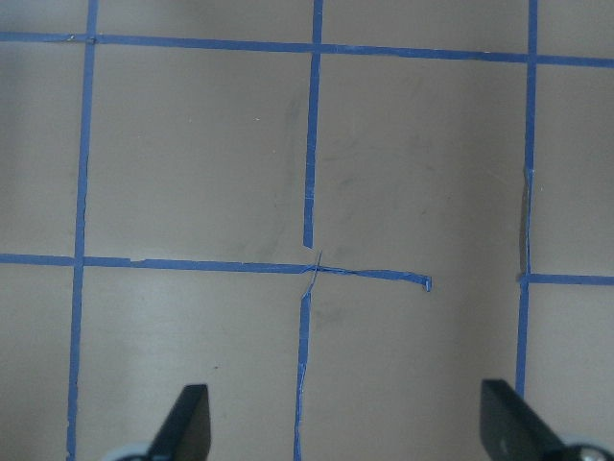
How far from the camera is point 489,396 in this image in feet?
0.452

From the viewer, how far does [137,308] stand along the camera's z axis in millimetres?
479

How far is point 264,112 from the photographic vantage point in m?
0.480

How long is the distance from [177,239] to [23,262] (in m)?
0.167

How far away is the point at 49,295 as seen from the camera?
1.566 feet

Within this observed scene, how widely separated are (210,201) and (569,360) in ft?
1.404

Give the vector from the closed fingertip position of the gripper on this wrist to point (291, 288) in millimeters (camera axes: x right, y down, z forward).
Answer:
(-30, 3, 321)

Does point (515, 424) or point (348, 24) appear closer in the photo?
point (515, 424)

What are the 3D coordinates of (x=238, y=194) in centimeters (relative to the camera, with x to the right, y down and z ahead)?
(-7.5, -4.1, 48.0)

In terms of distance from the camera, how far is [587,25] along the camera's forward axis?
0.486 meters

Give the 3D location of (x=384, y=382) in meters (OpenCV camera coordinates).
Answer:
(0.083, 0.163, 0.483)

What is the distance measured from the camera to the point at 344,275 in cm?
48.2

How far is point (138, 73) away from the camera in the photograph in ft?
1.570

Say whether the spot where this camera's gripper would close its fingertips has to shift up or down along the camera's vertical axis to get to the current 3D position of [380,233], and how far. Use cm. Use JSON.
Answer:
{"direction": "up", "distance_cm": 5.6}

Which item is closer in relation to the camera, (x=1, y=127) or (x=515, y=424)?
(x=515, y=424)

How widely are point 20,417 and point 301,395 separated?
0.997ft

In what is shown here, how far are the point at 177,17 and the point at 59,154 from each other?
194 mm

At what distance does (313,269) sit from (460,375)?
0.198 metres

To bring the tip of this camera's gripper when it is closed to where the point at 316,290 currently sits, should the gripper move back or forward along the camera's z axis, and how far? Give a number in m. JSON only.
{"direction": "forward", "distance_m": 0.321}

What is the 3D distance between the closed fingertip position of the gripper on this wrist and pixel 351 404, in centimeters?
34.9

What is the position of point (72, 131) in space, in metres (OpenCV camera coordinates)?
(-0.253, -0.109, 0.477)

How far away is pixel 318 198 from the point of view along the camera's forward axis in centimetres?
48.1

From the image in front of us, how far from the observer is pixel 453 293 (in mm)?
484

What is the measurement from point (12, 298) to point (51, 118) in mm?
197

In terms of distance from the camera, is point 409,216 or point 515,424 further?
point 409,216
